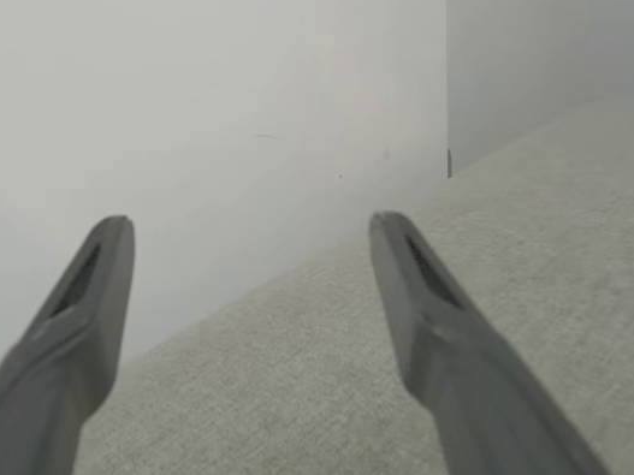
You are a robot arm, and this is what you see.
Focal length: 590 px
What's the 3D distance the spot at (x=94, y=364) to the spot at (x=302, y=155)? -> 41.3 cm
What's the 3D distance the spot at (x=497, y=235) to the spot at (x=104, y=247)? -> 24.4 cm
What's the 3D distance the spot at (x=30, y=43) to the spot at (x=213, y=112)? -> 13.7 cm
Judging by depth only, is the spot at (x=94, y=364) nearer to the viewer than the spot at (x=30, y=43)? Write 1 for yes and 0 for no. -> 1
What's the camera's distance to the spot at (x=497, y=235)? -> 30.7 cm
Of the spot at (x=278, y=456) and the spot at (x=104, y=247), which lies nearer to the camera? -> the spot at (x=104, y=247)
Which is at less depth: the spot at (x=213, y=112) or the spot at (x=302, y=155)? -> the spot at (x=213, y=112)
